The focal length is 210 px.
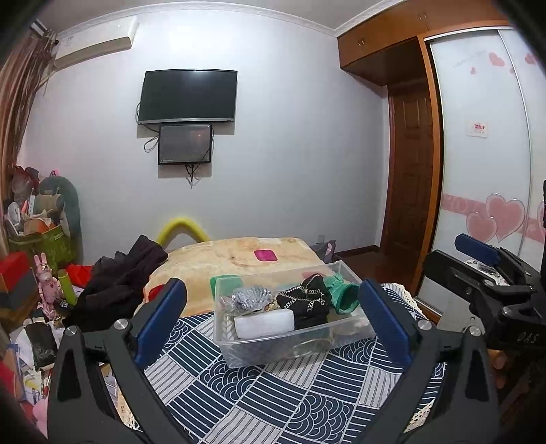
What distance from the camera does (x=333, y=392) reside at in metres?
0.210

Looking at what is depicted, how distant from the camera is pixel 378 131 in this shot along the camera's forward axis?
2.002m

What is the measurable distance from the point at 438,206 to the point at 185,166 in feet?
5.821

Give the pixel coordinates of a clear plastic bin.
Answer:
[290,348]

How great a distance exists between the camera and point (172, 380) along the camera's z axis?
217mm

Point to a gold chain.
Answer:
[309,306]

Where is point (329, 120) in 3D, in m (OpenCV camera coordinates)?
(0.518, -0.933, 1.754)

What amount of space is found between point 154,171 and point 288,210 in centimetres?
114.1

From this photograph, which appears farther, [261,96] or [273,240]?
[261,96]

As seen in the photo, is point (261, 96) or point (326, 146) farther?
point (326, 146)

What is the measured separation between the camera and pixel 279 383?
0.234 metres

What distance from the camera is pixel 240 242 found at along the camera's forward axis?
975 millimetres

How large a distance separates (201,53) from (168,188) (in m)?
1.136

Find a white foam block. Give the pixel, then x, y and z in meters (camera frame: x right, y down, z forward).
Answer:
[264, 323], at (-0.011, 0.128, 0.240)

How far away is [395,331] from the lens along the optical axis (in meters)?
0.068

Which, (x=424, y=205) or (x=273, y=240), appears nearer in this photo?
(x=273, y=240)

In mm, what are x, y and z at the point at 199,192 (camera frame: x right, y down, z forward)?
(-555, -215, 1506)

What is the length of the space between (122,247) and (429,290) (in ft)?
7.609

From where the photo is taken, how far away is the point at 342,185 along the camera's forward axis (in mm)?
1980

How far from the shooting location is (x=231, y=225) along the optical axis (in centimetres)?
166.2
